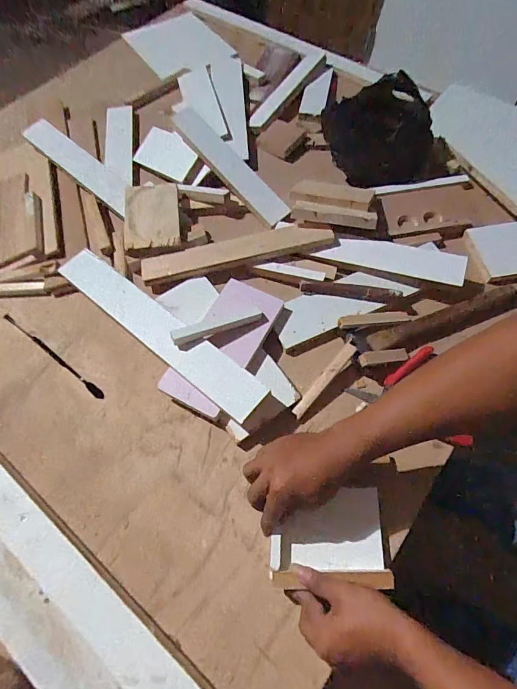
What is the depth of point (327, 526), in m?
0.482
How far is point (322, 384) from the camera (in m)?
0.572
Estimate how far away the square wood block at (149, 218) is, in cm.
70.1
